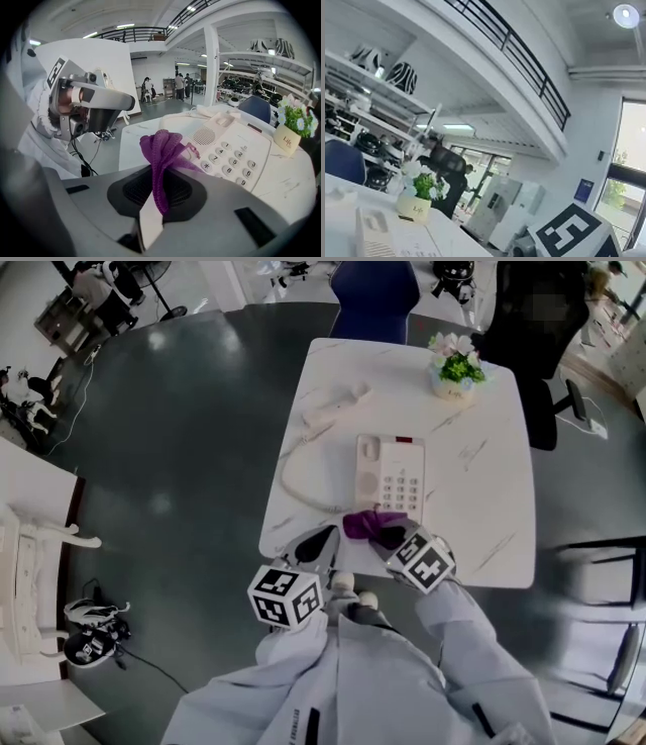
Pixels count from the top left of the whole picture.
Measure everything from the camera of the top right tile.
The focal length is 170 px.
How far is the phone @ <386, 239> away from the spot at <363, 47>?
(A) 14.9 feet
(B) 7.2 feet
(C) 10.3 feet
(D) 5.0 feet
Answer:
B
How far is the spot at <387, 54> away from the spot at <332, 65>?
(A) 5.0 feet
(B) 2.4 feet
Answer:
A
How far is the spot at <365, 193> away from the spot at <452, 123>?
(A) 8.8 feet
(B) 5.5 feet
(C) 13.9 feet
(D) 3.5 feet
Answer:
C
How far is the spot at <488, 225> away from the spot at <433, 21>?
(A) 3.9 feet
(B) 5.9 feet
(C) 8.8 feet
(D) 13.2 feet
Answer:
D
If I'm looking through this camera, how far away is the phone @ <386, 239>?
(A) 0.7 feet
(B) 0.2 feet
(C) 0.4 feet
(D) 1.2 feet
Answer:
A
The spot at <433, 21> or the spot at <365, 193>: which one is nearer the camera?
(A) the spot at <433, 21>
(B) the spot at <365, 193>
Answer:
B
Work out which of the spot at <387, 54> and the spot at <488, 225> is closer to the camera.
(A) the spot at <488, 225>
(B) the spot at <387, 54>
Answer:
B
